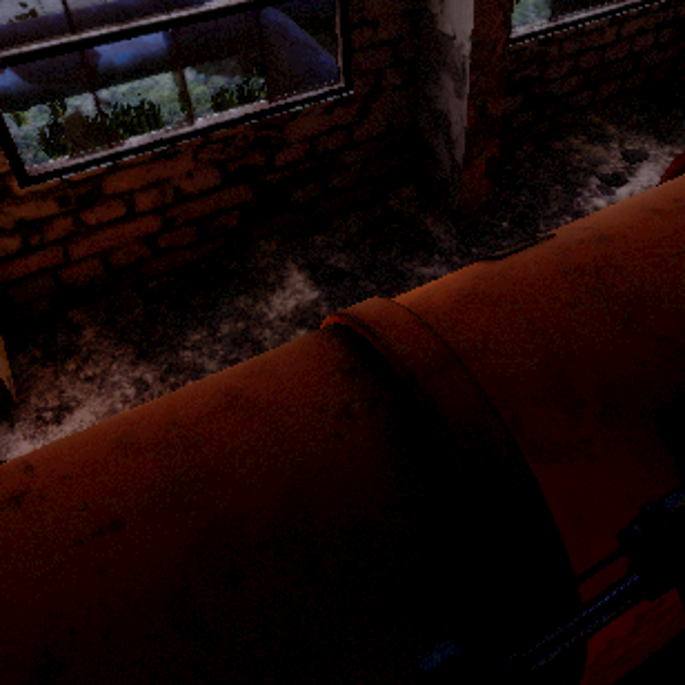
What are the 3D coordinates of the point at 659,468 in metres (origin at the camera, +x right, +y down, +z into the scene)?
(1.39, 0.53, 3.13)

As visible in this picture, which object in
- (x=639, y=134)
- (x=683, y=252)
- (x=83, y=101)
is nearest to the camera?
(x=683, y=252)

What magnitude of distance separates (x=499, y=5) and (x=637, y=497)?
13.3 feet

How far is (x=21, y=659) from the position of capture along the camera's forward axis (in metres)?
2.58

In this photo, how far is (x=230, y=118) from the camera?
5.94m

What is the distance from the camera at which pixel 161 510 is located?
9.30ft

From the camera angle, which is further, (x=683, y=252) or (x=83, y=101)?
(x=83, y=101)

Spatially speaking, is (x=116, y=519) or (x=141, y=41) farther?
(x=141, y=41)

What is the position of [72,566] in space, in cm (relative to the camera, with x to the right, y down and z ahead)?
(-94, 76, 273)

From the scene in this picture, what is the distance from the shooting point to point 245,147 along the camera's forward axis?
20.3ft

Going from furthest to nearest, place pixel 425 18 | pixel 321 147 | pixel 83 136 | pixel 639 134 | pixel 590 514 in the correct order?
1. pixel 83 136
2. pixel 639 134
3. pixel 321 147
4. pixel 425 18
5. pixel 590 514

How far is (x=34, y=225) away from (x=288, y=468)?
3.94 metres

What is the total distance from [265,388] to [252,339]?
9.99 feet

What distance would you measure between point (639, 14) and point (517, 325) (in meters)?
5.86

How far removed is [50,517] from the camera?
2864mm

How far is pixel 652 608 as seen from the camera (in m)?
3.45

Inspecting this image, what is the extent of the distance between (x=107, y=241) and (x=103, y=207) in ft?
1.15

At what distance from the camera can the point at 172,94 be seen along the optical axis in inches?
389

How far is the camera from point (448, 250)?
6823 mm

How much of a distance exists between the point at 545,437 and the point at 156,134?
426 centimetres

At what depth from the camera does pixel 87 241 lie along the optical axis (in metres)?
6.14

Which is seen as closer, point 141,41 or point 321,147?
point 321,147

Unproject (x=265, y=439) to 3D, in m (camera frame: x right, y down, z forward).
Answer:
(-0.30, 0.37, 3.00)
